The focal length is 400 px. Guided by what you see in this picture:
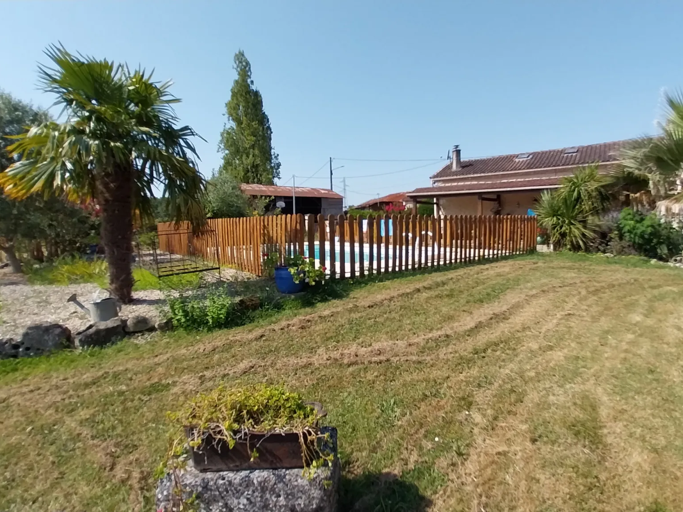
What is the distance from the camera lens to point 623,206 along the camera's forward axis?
11.9m

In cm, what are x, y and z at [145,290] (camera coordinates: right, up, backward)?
(-356, -63, -787)

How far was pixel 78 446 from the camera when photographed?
304cm

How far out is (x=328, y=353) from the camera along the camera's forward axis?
4356 mm

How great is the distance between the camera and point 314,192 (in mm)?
34886

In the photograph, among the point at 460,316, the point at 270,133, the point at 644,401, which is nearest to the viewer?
the point at 644,401

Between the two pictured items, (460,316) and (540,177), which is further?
(540,177)

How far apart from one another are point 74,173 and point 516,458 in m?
6.39

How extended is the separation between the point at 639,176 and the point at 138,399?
12.8m

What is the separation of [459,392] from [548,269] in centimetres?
618

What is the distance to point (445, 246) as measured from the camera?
9192 millimetres

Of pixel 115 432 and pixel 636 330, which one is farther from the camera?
pixel 636 330

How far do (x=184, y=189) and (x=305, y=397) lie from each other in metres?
4.55

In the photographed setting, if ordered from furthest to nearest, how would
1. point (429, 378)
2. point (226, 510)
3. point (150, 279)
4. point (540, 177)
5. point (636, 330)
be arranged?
point (540, 177) → point (150, 279) → point (636, 330) → point (429, 378) → point (226, 510)

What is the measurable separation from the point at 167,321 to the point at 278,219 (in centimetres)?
292

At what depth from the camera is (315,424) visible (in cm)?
198

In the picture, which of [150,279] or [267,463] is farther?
[150,279]

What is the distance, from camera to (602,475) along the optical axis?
7.18 feet

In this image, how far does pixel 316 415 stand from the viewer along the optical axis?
6.68 ft

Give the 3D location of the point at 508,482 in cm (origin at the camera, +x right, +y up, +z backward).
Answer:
(97, -131, -224)

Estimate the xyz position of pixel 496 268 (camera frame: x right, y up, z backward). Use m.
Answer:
(3.45, -0.28, -8.63)

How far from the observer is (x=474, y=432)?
276cm

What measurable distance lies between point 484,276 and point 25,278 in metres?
10.9
